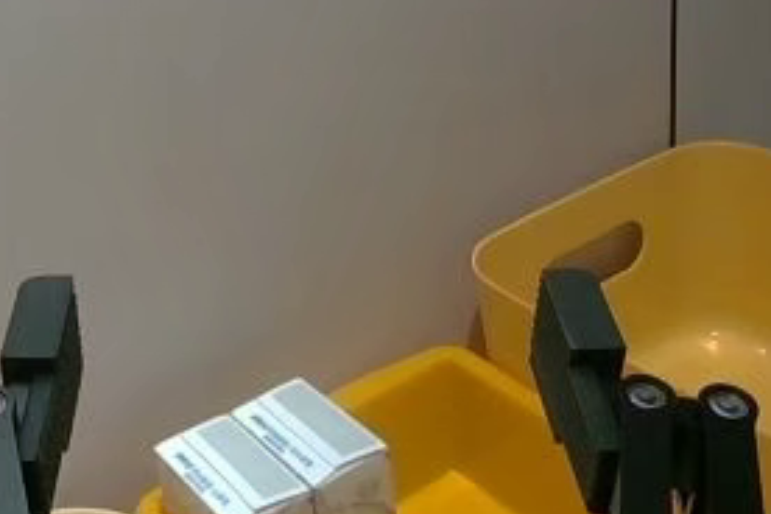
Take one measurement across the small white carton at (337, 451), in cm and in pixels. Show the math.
True size ≈ 3.3 cm
Opposite edges: (302, 478), (367, 430)
Apparent size = sqrt((367 - 302)^2 + (478 - 430)^2) = 81 px
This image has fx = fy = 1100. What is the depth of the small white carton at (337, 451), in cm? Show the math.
Distance from the camera = focal length * true size / apparent size = 1100 * 3.3 / 81 = 44.8 cm
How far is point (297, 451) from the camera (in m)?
0.43
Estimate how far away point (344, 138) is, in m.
0.49
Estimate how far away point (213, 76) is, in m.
0.45
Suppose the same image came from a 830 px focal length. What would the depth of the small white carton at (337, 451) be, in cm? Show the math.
Distance from the camera = focal length * true size / apparent size = 830 * 3.3 / 81 = 33.8 cm
